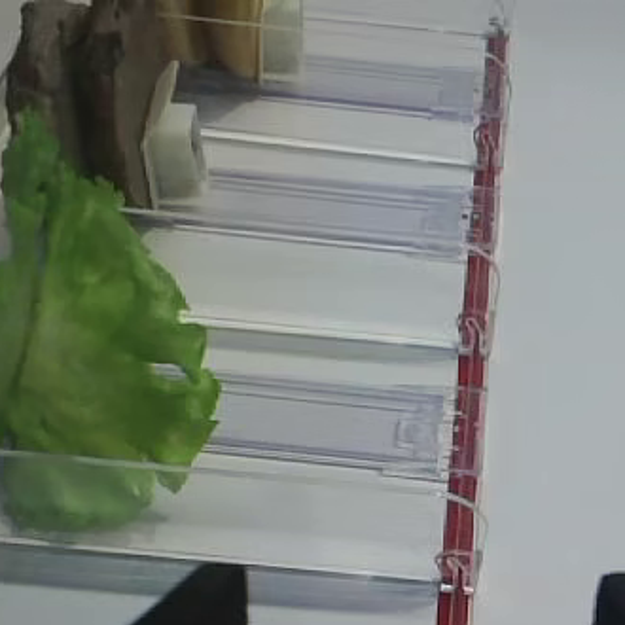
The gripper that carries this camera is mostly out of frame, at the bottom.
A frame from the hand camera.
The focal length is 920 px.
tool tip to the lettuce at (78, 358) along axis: 18.0 cm
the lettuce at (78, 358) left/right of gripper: left
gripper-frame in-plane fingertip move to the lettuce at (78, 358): left by 11.2 cm; down by 2.1 cm
